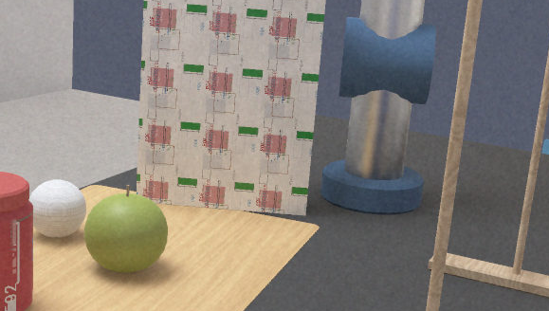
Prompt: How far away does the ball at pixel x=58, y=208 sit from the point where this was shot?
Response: 845mm

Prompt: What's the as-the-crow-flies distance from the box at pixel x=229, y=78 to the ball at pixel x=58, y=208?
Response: 238mm

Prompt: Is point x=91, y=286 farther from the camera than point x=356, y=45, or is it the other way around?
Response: point x=356, y=45

